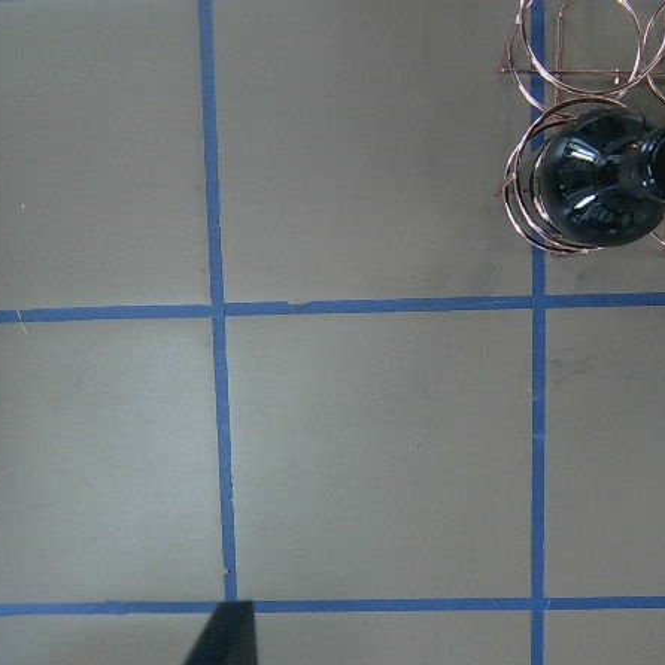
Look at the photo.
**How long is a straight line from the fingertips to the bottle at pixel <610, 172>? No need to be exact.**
24 cm

